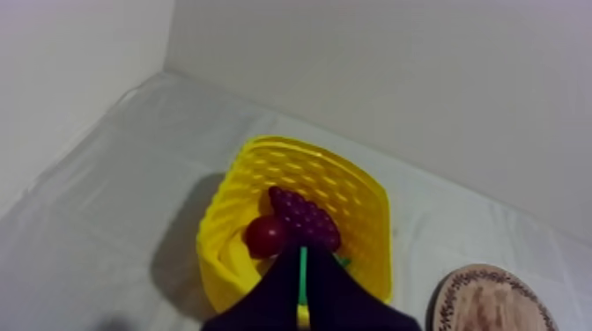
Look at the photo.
From the look of it, the spot at pixel (210, 17) is 24in from the camera.
Weighing the spot at pixel (562, 72) against the spot at pixel (363, 176) for camera distance, the nearer is the spot at pixel (363, 176).
The spot at pixel (492, 42) has a depth from the camera of 21in.
The spot at pixel (581, 150) lies at roughly 24in from the camera.
